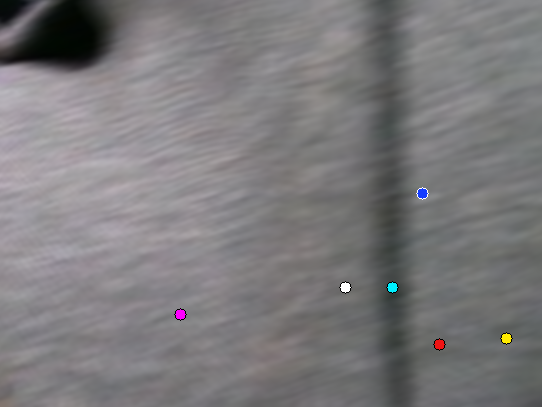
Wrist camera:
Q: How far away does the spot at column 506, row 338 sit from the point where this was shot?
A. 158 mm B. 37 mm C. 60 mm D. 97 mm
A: C.
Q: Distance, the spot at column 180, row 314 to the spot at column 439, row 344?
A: 21 mm.
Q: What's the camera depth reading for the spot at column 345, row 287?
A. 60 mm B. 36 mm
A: A.
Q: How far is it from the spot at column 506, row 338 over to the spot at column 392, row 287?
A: 9 mm.
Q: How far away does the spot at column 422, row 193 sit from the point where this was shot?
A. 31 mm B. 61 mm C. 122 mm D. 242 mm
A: B.
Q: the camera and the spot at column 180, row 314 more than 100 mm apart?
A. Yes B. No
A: B.
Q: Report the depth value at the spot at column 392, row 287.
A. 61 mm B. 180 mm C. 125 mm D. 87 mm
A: A.
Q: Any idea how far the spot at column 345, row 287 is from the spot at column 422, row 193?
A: 10 mm.
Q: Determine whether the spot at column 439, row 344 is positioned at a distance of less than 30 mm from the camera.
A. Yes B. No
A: B.
